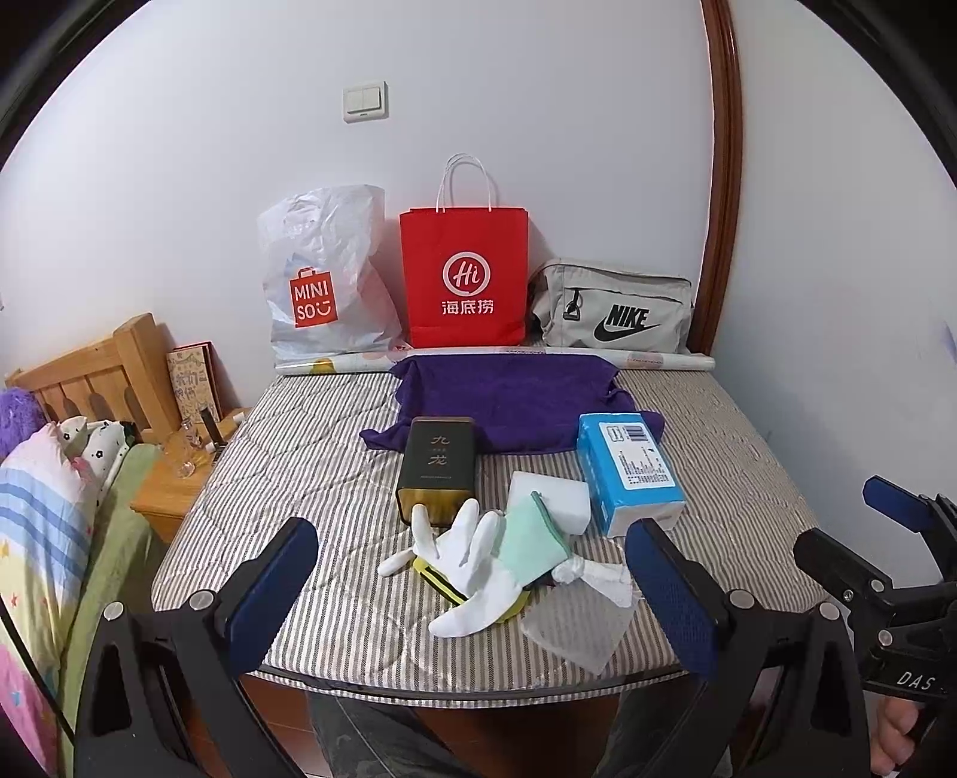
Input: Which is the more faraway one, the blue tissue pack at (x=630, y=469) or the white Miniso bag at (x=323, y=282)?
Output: white Miniso bag
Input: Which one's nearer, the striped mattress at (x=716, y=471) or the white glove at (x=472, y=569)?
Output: white glove
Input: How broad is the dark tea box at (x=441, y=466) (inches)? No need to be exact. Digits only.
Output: 3
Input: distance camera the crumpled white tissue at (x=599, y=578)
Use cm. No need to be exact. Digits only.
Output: 31
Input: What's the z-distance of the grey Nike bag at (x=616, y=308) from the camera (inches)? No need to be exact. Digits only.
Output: 26
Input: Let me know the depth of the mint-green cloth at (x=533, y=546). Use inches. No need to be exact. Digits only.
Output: 12
